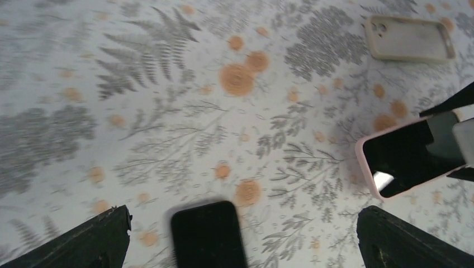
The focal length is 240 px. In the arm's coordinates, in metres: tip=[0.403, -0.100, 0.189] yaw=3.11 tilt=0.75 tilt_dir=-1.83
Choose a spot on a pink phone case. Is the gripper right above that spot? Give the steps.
Pink phone case: at (359, 144)
Going straight down, the gripper lands at: (211, 212)
Offset right in the picture ≈ 0.170 m
Offset up in the picture ≈ 0.072 m
Picture right, in the arm's axes = (cos(yaw), sin(yaw)) = (cos(3.11), sin(3.11)) = (-1.000, 0.032)
Picture up, in the arm's axes = (-sin(yaw), cos(yaw)) = (-0.032, -1.000)
Move = offset right × picture right + offset up × picture up = 0.170 × (-1.000, 0.032) + 0.072 × (-0.032, -1.000) = (-0.172, -0.067) m
Goal = tip + move = (0.403, -0.100) + (-0.172, -0.067) = (0.231, -0.167) m
Distance to move = √((-0.172)² + (-0.067)²) = 0.185 m
Lined up (within 0.02 m)? 0.185 ≥ 0.02, so no
